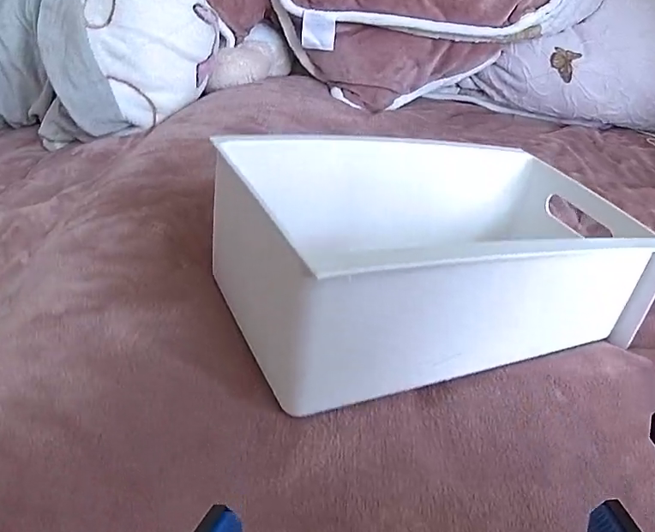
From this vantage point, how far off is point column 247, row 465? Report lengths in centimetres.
The depth is 23.7 cm.
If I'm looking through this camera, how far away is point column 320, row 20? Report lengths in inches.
29.3 in or so.
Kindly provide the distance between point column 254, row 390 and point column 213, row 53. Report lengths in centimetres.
About 54.9 cm.
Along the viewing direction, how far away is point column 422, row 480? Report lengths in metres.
Roughly 0.248 m.
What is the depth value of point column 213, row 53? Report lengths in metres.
Somewhere near 0.675 m.
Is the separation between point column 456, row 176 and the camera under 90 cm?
yep
